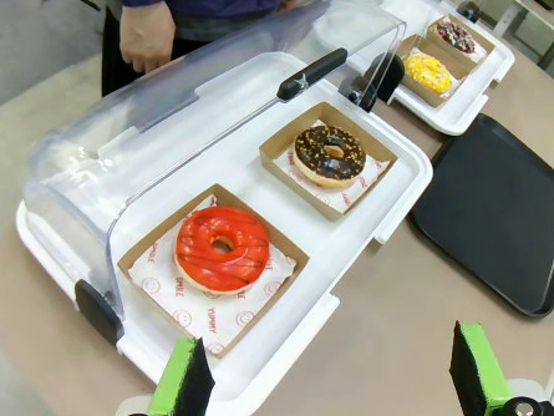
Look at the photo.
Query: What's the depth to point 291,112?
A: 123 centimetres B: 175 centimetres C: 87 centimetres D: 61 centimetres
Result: D
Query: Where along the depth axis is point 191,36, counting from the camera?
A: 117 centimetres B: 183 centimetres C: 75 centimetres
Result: C
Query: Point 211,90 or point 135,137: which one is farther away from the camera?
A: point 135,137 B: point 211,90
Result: B
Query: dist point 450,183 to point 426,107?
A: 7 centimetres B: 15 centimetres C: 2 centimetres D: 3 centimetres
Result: B
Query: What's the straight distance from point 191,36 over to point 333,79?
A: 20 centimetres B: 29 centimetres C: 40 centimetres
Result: B
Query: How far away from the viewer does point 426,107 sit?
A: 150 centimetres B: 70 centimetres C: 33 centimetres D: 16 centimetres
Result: B
